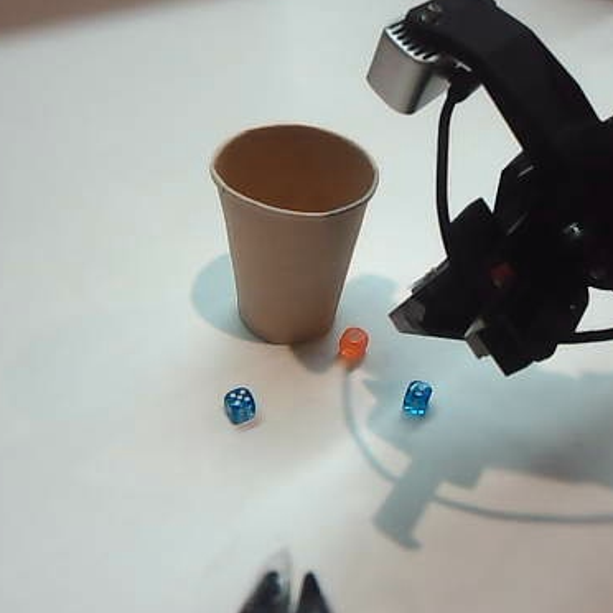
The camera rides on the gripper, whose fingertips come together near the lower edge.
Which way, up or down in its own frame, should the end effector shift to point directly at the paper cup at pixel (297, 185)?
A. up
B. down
B
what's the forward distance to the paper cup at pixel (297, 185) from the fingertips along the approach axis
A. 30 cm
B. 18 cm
A
